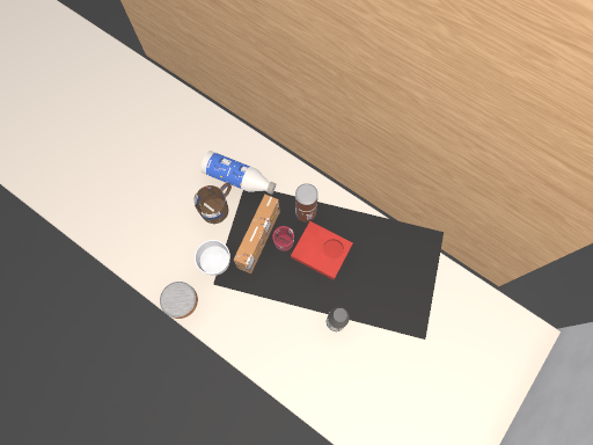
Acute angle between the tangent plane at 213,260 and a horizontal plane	0 deg
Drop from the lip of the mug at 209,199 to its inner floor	7.5cm
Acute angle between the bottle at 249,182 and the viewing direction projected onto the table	66 deg
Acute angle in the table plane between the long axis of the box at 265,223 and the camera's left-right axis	67 deg
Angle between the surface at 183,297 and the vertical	90 deg
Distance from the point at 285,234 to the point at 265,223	9.9cm
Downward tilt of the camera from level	72 deg
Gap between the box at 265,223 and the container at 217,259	1.9cm
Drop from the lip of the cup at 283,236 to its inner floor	4.7cm
